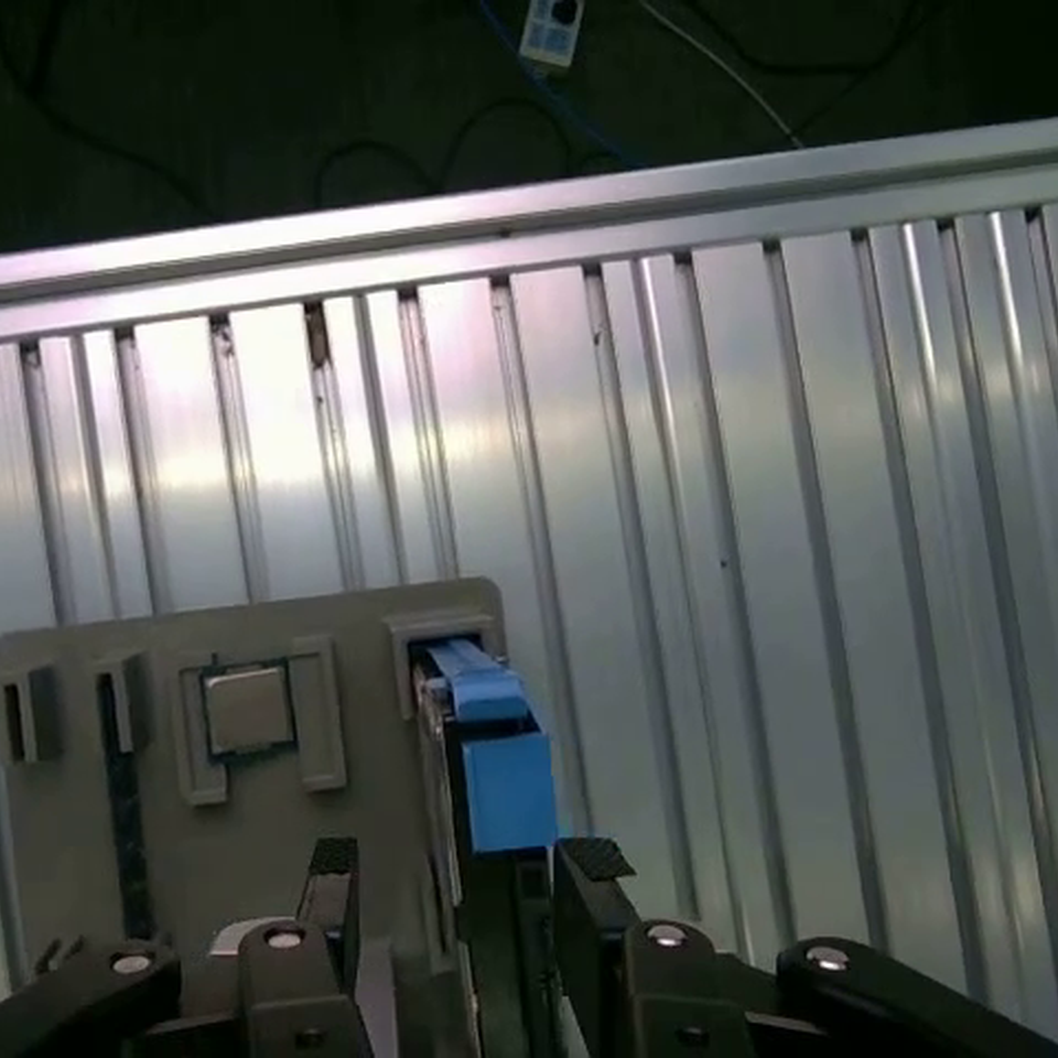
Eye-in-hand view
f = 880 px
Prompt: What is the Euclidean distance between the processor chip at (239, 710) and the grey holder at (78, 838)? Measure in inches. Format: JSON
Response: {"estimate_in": 3.4}

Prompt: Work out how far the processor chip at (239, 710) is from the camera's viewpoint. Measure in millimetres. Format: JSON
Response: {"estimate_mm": 345}

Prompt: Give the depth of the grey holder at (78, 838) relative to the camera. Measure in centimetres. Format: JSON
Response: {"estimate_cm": 35.1}

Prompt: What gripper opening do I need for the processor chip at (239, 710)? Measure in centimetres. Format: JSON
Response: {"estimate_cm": 3.1}

